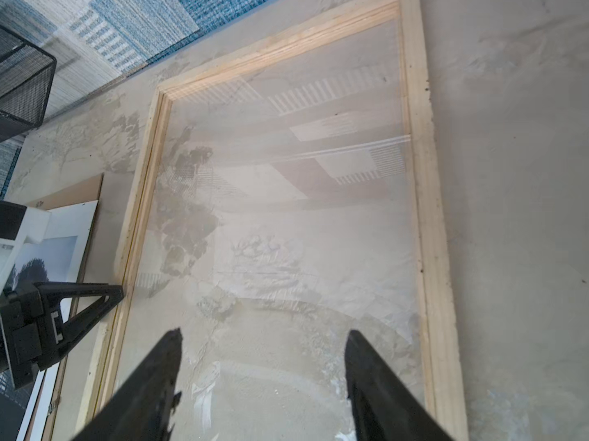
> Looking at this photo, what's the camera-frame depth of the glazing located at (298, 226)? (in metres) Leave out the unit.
0.244
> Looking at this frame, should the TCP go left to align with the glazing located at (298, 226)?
Nope.
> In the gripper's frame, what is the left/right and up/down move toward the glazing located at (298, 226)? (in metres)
0.035 to the right / 0.048 down
